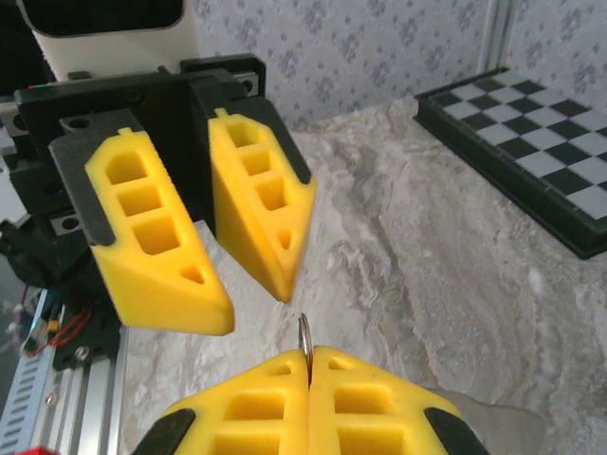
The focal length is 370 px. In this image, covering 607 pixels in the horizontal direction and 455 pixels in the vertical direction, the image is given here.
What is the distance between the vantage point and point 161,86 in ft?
0.423

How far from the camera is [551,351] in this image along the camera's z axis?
0.341 meters

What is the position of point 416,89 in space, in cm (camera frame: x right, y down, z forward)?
(23.4, -28.9, 76.9)

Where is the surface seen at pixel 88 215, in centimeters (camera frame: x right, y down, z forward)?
(-5.6, -0.3, 9.5)

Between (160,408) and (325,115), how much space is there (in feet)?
1.944

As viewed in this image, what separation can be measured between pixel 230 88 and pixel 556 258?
16.54 inches

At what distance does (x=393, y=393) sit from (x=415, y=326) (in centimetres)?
33.3

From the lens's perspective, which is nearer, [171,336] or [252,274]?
[252,274]

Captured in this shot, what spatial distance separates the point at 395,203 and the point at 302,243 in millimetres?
418

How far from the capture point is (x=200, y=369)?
38.5cm

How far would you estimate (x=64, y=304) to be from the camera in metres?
0.440

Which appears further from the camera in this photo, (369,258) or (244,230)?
(369,258)

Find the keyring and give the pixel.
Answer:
(304, 332)

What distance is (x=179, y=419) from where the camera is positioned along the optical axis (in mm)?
62

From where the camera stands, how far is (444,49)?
2.380ft

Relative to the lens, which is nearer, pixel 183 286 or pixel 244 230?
pixel 183 286

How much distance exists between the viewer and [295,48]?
64.8cm

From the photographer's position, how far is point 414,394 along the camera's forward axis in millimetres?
68
